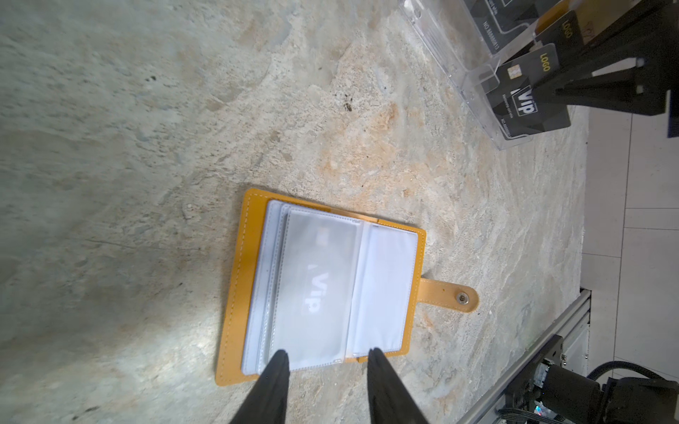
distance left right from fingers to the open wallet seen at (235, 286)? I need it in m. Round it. 0.05m to the left.
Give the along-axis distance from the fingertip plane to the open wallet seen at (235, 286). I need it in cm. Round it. 4cm.
